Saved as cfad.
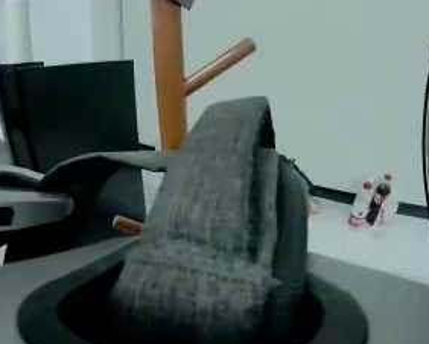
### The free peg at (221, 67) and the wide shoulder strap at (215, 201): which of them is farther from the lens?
the free peg

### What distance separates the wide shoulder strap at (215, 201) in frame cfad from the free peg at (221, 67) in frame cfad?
0.188 metres

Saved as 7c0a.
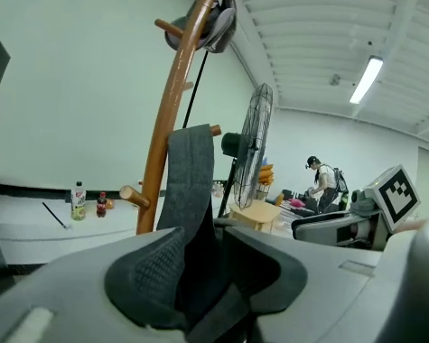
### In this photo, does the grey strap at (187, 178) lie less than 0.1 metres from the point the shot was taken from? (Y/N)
N

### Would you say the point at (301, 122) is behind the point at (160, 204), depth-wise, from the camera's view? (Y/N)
Y

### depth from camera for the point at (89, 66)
0.475 metres

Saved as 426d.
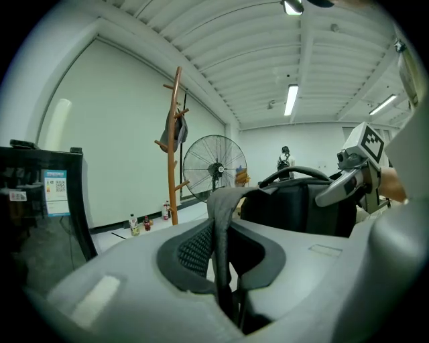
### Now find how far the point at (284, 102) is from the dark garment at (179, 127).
3.092 metres

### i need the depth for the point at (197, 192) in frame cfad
0.083 metres

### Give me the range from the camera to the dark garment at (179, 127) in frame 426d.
0.540 metres

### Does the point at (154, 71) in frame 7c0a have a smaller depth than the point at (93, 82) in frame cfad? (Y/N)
N

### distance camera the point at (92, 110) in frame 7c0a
0.588 metres

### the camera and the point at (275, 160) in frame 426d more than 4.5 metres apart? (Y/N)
N

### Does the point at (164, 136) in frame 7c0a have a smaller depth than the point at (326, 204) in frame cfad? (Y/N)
Y

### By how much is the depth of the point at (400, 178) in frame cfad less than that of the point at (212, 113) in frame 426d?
1.606 metres

